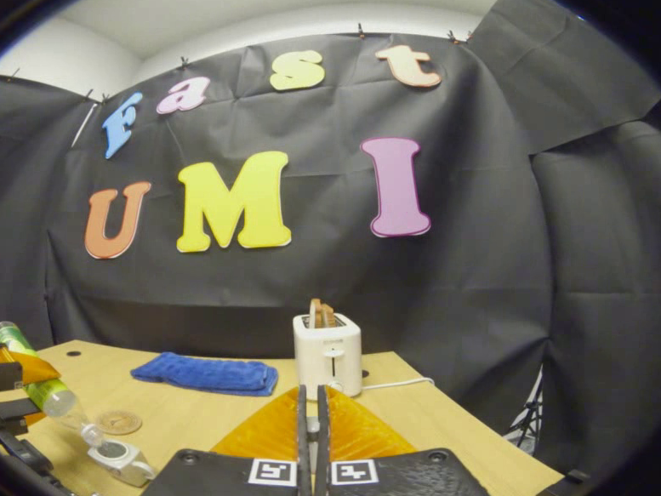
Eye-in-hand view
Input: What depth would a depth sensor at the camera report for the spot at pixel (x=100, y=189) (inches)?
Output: 29.4 inches
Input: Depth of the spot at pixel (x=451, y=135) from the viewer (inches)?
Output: 25.5 inches
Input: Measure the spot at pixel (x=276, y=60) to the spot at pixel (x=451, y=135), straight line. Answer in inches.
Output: 28.2 inches
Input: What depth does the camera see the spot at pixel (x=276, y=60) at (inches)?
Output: 31.6 inches
